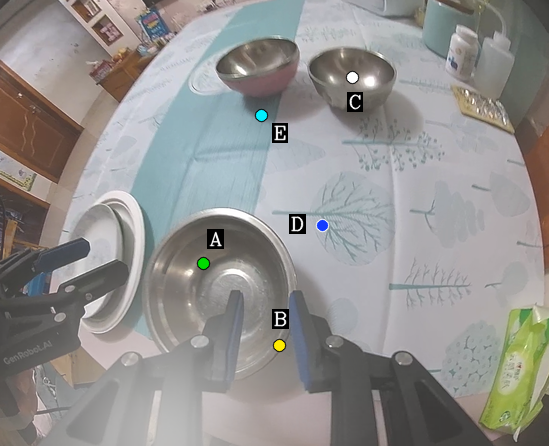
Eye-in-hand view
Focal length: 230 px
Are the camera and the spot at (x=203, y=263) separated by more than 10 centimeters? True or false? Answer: True
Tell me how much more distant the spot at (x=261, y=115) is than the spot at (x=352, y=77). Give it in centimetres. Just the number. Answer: 5.3
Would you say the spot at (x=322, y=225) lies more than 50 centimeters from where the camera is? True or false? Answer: False
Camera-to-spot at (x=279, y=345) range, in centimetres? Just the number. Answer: 15.1
